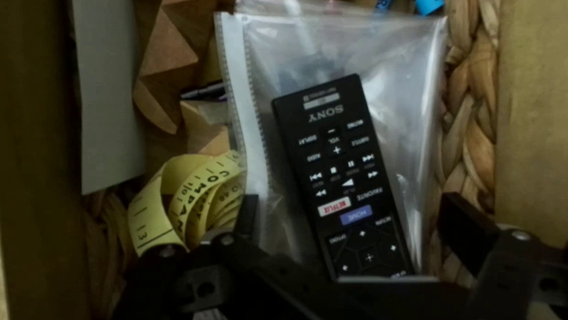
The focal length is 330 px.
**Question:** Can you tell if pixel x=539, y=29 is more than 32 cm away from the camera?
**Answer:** No.

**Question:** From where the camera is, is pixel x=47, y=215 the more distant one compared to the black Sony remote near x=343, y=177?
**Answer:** No.

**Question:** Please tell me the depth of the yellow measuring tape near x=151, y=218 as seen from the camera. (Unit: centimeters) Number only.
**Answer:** 13.6

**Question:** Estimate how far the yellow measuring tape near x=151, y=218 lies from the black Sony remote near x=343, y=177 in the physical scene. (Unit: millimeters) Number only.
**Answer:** 85

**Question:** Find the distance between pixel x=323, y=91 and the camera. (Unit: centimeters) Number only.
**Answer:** 15.2

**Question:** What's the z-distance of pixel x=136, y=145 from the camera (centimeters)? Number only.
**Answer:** 15.9

